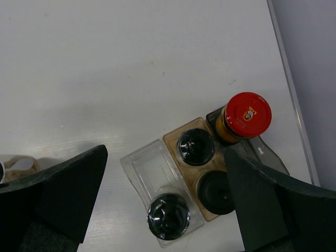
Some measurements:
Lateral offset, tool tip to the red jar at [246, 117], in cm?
right by 10.8 cm
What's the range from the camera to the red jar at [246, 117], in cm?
28.9 cm
